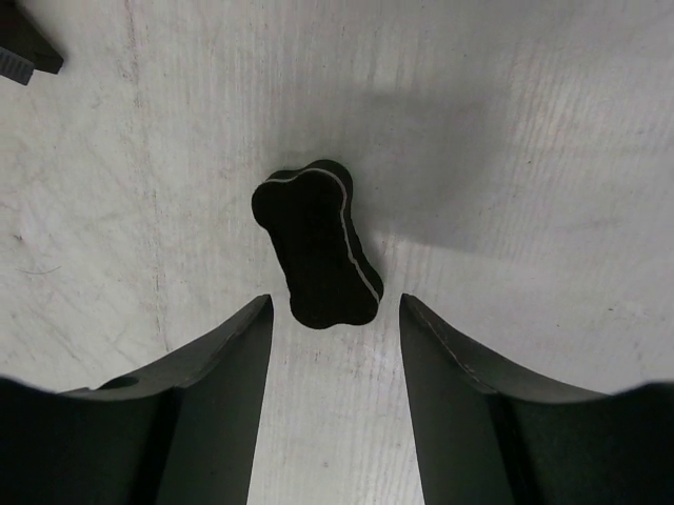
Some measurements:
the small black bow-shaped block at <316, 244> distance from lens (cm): 16
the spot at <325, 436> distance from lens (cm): 25
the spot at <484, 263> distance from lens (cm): 17
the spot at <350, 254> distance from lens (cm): 16
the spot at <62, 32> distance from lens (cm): 18
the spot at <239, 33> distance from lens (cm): 16
